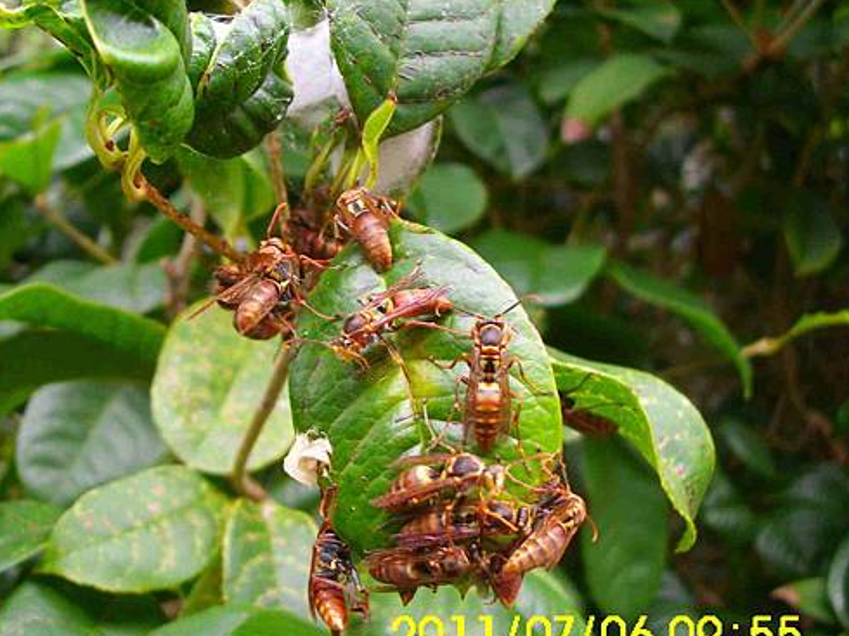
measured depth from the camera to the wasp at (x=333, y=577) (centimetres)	22
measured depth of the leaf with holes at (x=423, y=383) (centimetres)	20
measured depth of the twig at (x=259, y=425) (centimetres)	27
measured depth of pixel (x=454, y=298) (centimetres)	21
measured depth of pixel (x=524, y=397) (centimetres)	20
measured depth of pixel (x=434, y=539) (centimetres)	20
